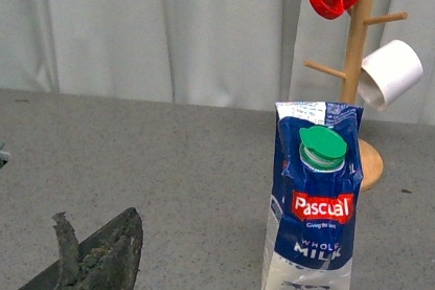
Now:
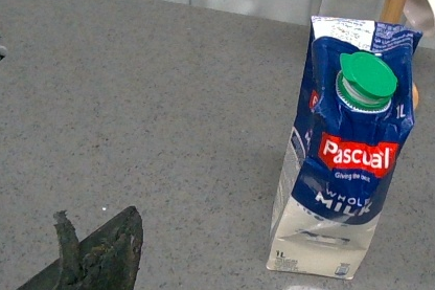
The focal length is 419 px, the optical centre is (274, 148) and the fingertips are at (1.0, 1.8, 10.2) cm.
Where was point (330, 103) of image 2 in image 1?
[296, 167]
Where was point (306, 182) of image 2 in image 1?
[285, 236]
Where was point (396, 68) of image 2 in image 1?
[345, 136]
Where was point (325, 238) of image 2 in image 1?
[308, 288]
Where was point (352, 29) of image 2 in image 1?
[308, 110]
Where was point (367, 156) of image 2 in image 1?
[331, 207]
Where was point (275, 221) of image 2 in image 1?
[264, 282]
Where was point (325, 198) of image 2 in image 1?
[302, 247]
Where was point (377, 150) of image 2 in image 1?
[338, 201]
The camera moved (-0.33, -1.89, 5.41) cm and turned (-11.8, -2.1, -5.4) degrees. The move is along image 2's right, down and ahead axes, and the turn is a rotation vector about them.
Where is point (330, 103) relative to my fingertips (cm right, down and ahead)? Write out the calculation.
In image 1: (296, 167)
Lens distortion: small
Corrected for the turn = (296, 167) rotated by (11.8, 2.1, 5.4) degrees = (314, 83)
Shift in y = 83 - 103 = -20 px
Pixels from centre = 83 - 148 = -65 px
Depth = (focal length * move down - pixels from centre * move ahead) / shift = (419 * (-1.89) - (-65) * 5.41) / (-20) = (-791.91 - (-351.65)) / (-20) = -440.26 / (-20) = 22.0 cm
Right of the camera = (x - centre x) * depth / focal length = (330 - 274) * 22.0 / 419 = 2.9 cm
Down from the camera = (y - centre y) * depth / focal length = (103 - 148) * 22.0 / 419 = -2.4 cm
Offset = (right, down, depth) - fingertips = (2.9, -2.4, 22.0) - (1.0, 1.8, 10.2) = (1.9, -4.2, 11.8) cm
Between the fingers? no
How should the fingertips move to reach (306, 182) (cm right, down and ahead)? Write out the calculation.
In image 1: (285, 236)
Lens distortion: small
Corrected for the turn = (285, 236) rotated by (11.8, 2.1, 5.4) degrees = (296, 150)
Shift in y = 150 - 182 = -32 px
Pixels from centre = 150 - 148 = 2 px
Depth = (focal length * move down - pixels from centre * move ahead) / shift = (419 * (-1.89) - 2 * 5.41) / (-32) = (-791.91 - 10.82) / (-32) = -802.73 / (-32) = 25.1 cm
Right of the camera = (x - centre x) * depth / focal length = (306 - 274) * 25.1 / 419 = 1.9 cm
Down from the camera = (y - centre y) * depth / focal length = (182 - 148) * 25.1 / 419 = 2.0 cm
Offset = (right, down, depth) - fingertips = (1.9, 2.0, 25.1) - (1.0, 1.8, 10.2) = (0.9, 0.2, 14.9) cm
Between the fingers? no
